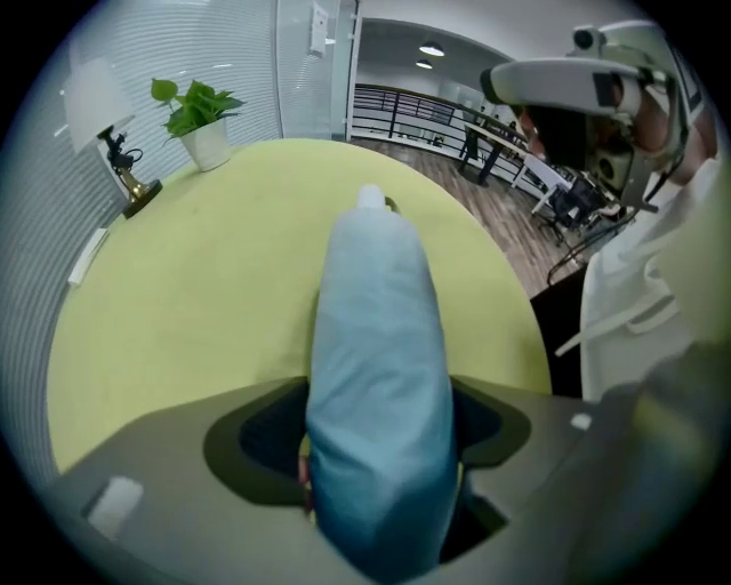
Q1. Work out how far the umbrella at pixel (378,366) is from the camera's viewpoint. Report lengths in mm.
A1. around 72 mm

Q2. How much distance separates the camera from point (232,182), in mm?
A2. around 218 mm

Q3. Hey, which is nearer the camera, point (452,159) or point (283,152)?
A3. point (283,152)

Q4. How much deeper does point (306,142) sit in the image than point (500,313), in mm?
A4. around 180 mm

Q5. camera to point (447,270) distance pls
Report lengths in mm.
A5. around 165 mm

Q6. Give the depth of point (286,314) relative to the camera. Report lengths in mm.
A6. around 123 mm

